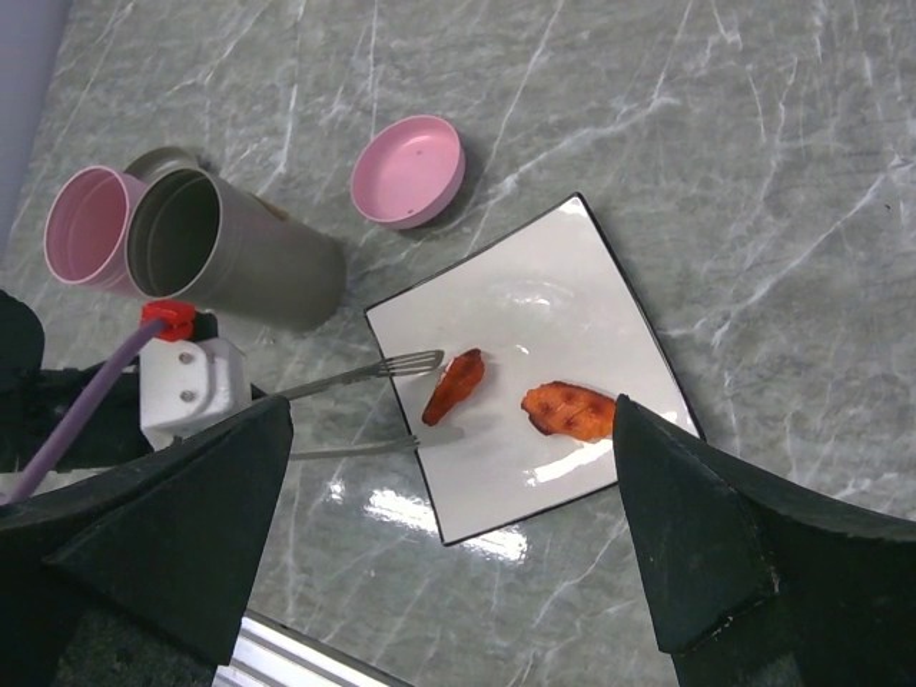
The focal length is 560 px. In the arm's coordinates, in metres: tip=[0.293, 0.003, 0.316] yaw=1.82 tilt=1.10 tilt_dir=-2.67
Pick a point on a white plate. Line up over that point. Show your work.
White plate: at (558, 286)
Spot straight below the gripper: (623, 431)
Error right in the image ≈ -0.042 m
Error up in the image ≈ 0.114 m
Image right, in the arm's axes = (cos(yaw), sin(yaw)) = (cos(1.82), sin(1.82)) = (-0.247, 0.969)
Image up, in the arm's axes = (-sin(yaw), cos(yaw)) = (-0.969, -0.247)
Move = error right × image right + error up × image up = -0.042 × (-0.247, 0.969) + 0.114 × (-0.969, -0.247) = (-0.100, -0.069) m
Target = tip + move = (0.293, 0.003) + (-0.100, -0.069) = (0.193, -0.066) m
Distance to move = √((-0.100)² + (-0.069)²) = 0.121 m
Lined up before the move (within 0.02 m)? 0.121 ≥ 0.02, so no
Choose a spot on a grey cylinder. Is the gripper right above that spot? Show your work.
Grey cylinder: at (251, 264)
Spot straight below the gripper: (623, 431)
Error right in the image ≈ -0.258 m
Error up in the image ≈ 0.127 m
Image right, in the arm's axes = (cos(yaw), sin(yaw)) = (cos(1.82), sin(1.82)) = (-0.247, 0.969)
Image up, in the arm's axes = (-sin(yaw), cos(yaw)) = (-0.969, -0.247)
Move = error right × image right + error up × image up = -0.258 × (-0.247, 0.969) + 0.127 × (-0.969, -0.247) = (-0.059, -0.281) m
Target = tip + move = (0.293, 0.003) + (-0.059, -0.281) = (0.234, -0.278) m
Distance to move = √((-0.059)² + (-0.281)²) = 0.287 m
Lined up (within 0.02 m)? 0.287 ≥ 0.02, so no
